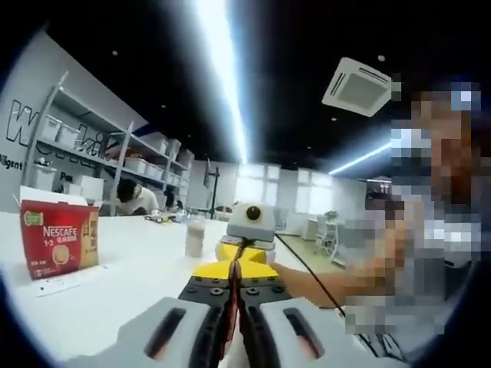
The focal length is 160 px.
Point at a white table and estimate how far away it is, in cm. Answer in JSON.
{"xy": [130, 284], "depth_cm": 26.1}
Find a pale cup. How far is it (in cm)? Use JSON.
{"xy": [195, 236], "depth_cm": 59.2}
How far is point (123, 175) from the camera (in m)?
2.47
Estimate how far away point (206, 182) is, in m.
2.12
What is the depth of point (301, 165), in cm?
494.7
